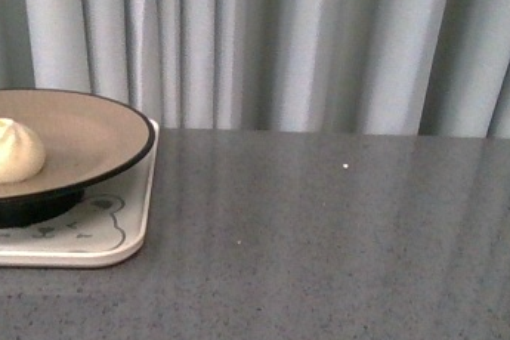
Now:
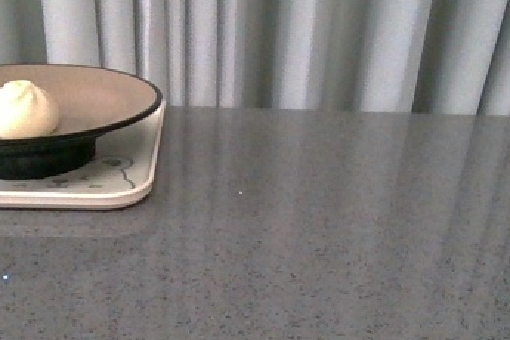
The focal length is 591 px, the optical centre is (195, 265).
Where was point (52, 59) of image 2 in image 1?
[39, 80]
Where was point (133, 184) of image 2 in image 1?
[124, 233]
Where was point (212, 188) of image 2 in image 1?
[208, 236]
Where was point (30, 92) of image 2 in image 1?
[13, 133]
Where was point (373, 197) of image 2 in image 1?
[380, 245]
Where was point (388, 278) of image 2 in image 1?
out of view
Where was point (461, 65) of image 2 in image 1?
[473, 82]
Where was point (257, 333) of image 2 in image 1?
out of view
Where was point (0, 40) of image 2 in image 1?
out of view
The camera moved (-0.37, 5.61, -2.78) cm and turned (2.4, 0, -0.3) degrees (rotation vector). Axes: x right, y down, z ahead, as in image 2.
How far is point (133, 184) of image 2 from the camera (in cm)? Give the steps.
Same point in image 1: (124, 233)
Lens distortion: small
Corrected for the turn = (124, 233) rotated by (-2.4, 0, 0.3) degrees = (124, 257)
Disparity in y = 257 - 184 = 73 px
Pixels from centre = 257 - 265 = -8 px
Depth = (focal length * move down - pixels from centre * move ahead) / disparity = (591 * 5.61 - (-8) * (-2.78)) / 73 = (3315.51 - 22.24) / 73 = 3293.27 / 73 = 45.1 cm
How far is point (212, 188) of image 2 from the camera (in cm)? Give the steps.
Same point in image 1: (208, 236)
Lens distortion: small
Corrected for the turn = (208, 236) rotated by (-2.4, 0, 0.3) degrees = (208, 261)
Disparity in y = 261 - 188 = 73 px
Pixels from centre = 261 - 265 = -4 px
Depth = (focal length * move down - pixels from centre * move ahead) / disparity = (591 * 5.61 - (-4) * (-2.78)) / 73 = (3315.51 - 11.12) / 73 = 3304.39 / 73 = 45.3 cm
